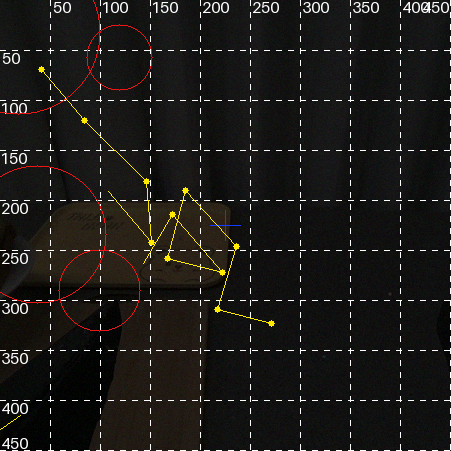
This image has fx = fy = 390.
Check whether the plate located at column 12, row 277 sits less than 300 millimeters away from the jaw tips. No
